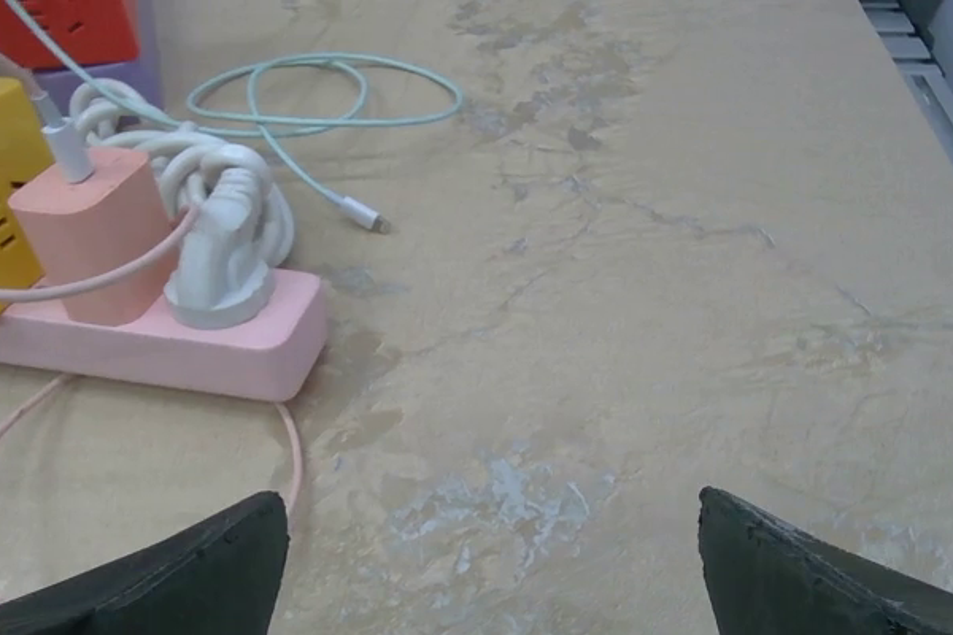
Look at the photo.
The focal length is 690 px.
<question>To find the pink plug at (x=92, y=221) in a copy of this photo rotated 180 degrees, should you look on the right or left?
(a) right
(b) left</question>
<answer>a</answer>
<question>Scanning this image right to left, as in Arabic, would you reach the pink plug at (x=92, y=221) after or before the centre?
(a) before
(b) after</question>
<answer>b</answer>
